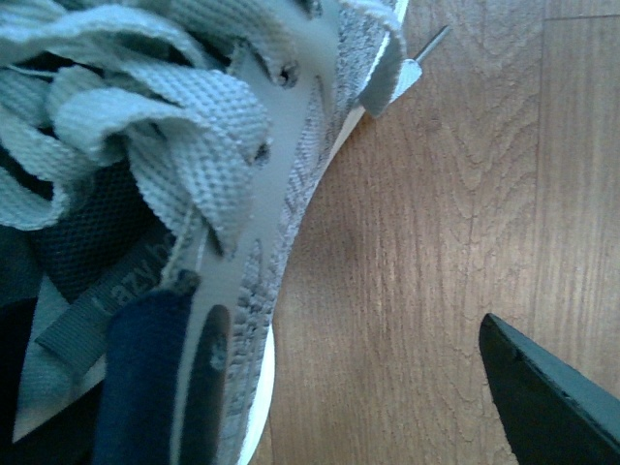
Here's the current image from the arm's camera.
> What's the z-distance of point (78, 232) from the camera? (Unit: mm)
87
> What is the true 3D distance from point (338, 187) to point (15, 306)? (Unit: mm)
102
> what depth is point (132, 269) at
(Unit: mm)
90
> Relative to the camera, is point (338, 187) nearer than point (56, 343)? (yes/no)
no
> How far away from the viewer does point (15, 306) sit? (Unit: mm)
91
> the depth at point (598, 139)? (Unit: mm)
142
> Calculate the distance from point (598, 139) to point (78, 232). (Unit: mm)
172
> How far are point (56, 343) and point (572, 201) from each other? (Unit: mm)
172
